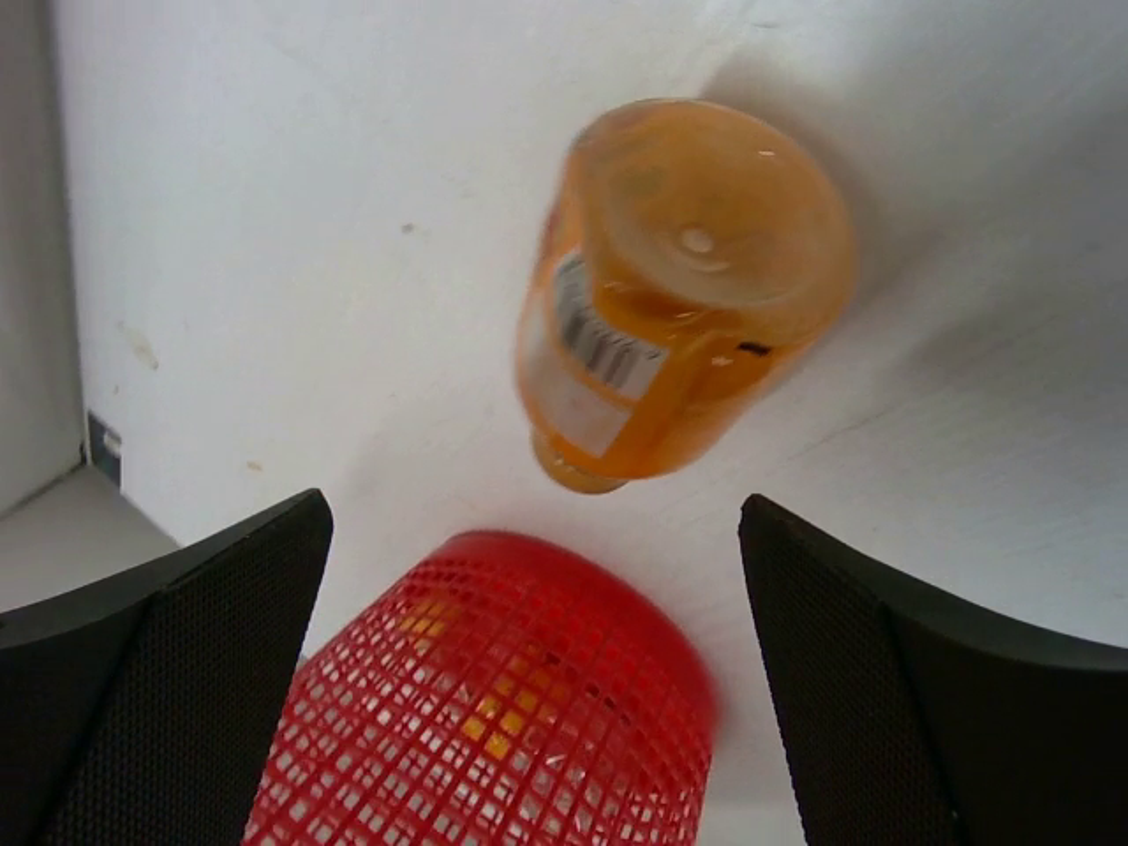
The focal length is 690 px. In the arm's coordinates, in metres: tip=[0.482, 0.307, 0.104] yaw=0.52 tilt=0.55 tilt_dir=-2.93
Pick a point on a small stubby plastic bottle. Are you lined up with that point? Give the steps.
Small stubby plastic bottle: pixel (698, 256)
Where the gripper would land: (592, 441)
Offset right in the picture ≈ 0.015 m
Offset up in the picture ≈ 0.046 m
Picture right, in the arm's axes = (cos(yaw), sin(yaw)) = (cos(0.52), sin(0.52)) = (0.868, 0.497)
Picture up, in the arm's axes = (-sin(yaw), cos(yaw)) = (-0.497, 0.868)
Move = offset right · picture right + offset up · picture up = 0.015 · (0.868, 0.497) + 0.046 · (-0.497, 0.868) = (-0.010, 0.047) m
Target = tip + move = (0.482, 0.307) + (-0.010, 0.047) = (0.472, 0.354) m
Distance to move = √((-0.010)² + 0.047²) = 0.048 m
Lined up (within 0.02 m)? 0.048 ≥ 0.02, so no
